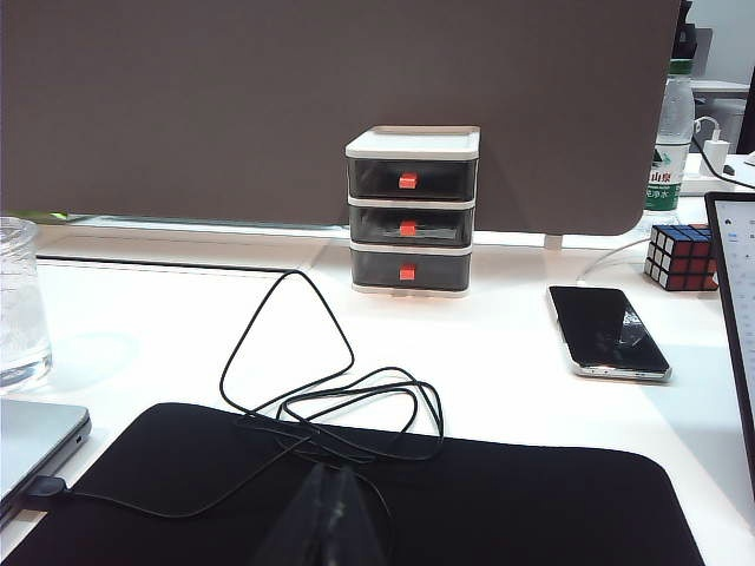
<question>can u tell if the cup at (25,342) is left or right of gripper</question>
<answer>left</answer>
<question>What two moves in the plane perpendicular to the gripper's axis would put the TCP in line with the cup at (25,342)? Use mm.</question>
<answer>282 to the left, 183 down</answer>
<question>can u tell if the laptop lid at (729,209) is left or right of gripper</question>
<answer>right</answer>
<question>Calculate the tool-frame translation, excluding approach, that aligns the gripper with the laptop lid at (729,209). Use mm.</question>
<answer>243 to the right, 71 down</answer>
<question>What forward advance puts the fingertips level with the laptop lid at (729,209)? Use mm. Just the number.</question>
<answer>288</answer>
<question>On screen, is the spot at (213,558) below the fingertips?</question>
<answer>yes</answer>
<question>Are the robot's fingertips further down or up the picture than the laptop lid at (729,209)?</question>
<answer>down</answer>
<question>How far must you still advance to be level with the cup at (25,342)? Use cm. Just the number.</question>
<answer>27.1</answer>
